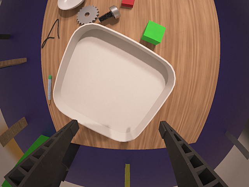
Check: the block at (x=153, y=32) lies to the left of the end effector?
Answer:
no
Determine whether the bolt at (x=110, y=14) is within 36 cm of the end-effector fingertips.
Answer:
yes
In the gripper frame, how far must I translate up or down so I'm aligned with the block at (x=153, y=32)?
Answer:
up by 12.1 cm
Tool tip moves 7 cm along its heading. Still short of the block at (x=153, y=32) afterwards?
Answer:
yes
